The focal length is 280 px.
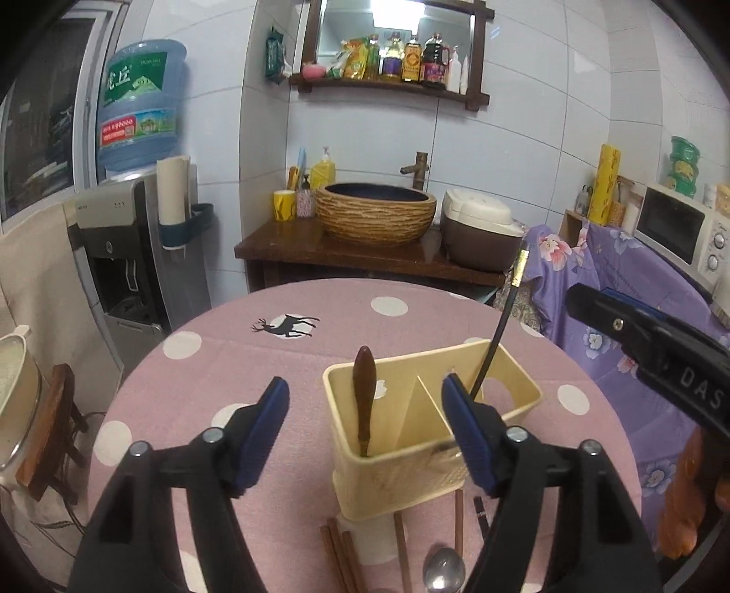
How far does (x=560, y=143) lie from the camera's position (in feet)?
2.800

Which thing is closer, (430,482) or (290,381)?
(430,482)

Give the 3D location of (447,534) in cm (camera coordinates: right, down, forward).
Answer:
(7.9, 22.0, 19.5)

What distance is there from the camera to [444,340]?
1.504 feet

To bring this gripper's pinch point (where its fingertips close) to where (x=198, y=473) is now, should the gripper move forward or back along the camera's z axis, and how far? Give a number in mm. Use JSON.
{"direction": "back", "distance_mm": 73}

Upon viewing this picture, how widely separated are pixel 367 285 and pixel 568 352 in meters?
0.651

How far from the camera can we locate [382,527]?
0.664 ft

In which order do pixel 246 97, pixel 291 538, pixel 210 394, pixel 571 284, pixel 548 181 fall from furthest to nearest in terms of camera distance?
pixel 548 181, pixel 571 284, pixel 246 97, pixel 210 394, pixel 291 538

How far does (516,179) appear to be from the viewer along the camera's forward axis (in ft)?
3.234

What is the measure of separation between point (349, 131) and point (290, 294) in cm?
78.6

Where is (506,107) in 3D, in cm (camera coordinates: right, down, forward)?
(57.8, -81.9, 81.9)

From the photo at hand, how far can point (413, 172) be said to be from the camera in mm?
920

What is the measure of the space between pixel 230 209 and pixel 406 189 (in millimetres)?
604

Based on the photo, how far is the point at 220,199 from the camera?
72.5cm

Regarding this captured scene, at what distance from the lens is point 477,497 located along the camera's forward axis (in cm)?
22.7

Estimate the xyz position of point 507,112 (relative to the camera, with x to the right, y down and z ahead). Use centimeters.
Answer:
(58.1, -79.9, 83.2)

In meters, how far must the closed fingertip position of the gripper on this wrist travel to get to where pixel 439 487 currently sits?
0.178

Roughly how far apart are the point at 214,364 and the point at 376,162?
3.159 feet

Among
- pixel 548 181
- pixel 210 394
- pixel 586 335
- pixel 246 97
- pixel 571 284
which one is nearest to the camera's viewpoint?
pixel 210 394

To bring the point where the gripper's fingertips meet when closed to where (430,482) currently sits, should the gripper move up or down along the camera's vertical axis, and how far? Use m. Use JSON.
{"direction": "down", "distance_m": 0.107}

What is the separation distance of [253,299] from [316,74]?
868mm

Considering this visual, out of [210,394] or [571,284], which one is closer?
[210,394]

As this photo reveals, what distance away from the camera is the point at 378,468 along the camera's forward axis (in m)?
0.130

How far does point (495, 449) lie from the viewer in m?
0.072

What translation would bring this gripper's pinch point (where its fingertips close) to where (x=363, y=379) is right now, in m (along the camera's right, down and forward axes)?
(-0.001, 0.010, 0.040)

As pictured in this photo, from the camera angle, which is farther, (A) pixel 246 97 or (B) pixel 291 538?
(A) pixel 246 97

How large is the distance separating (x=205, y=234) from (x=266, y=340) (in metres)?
0.600
